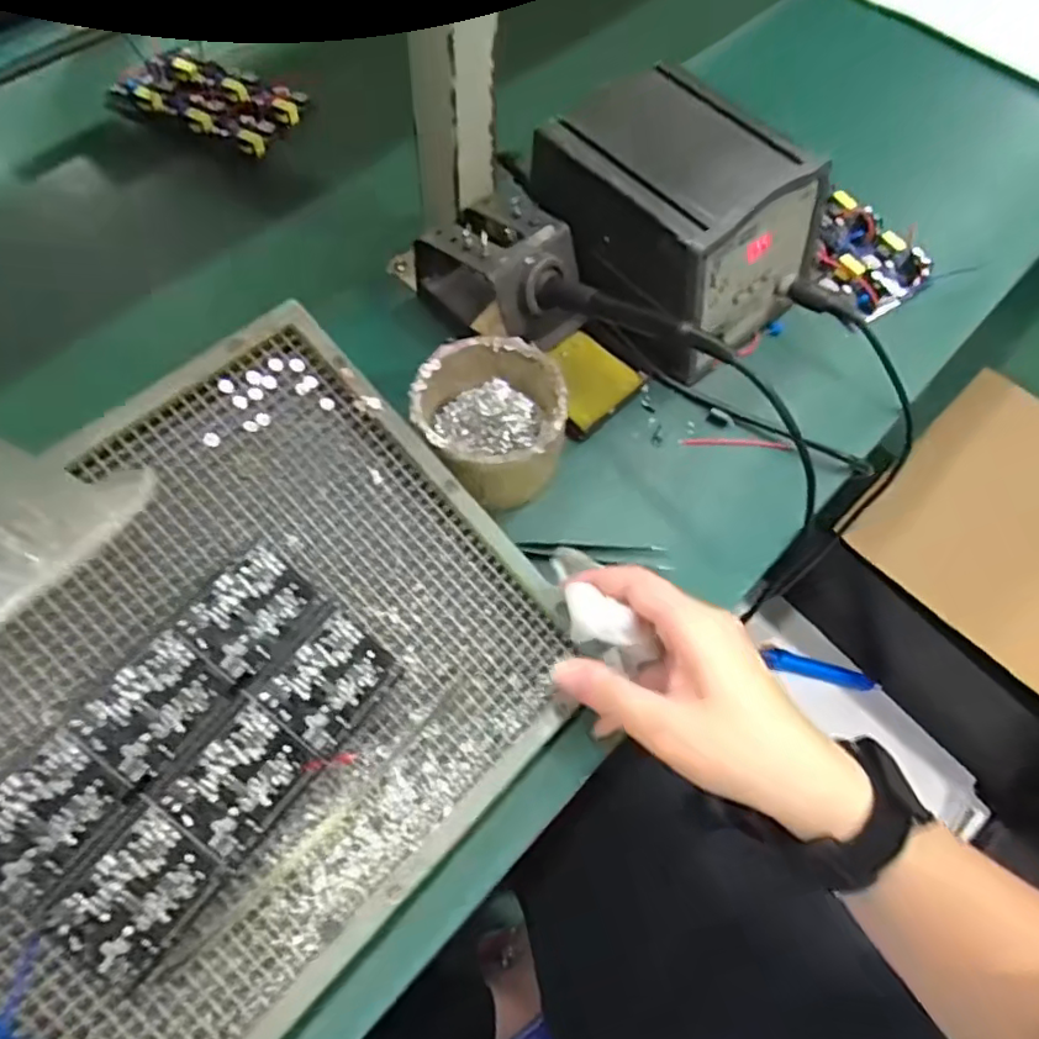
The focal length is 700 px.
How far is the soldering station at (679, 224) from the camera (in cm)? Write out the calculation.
Endpoints: (535, 130), (787, 288)
Actual span: about 19.8 cm
Apparent span = sqrt((787 - 535)^2 + (288 - 130)^2) = 297 px
Distance = focal length * actual span / apparent span = 700 * 19.8 / 297 = 46.7 cm
